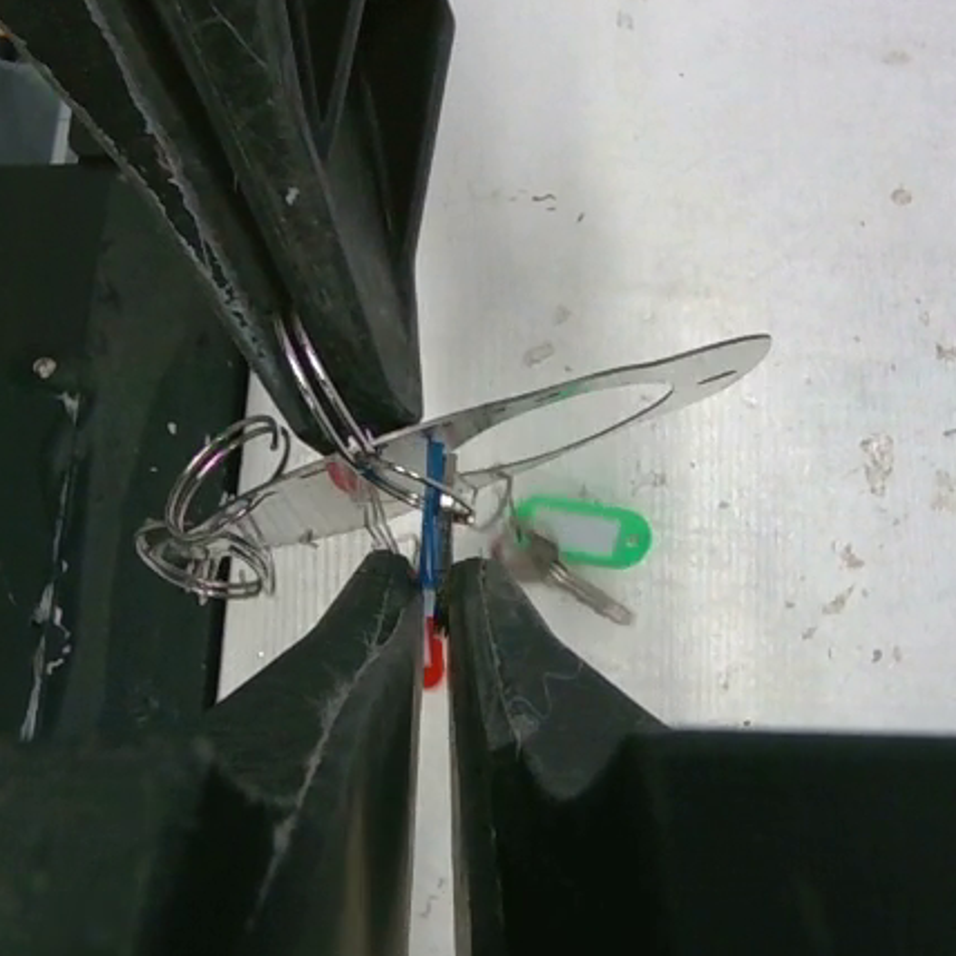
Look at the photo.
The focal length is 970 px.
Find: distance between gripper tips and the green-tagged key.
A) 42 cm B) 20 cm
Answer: B
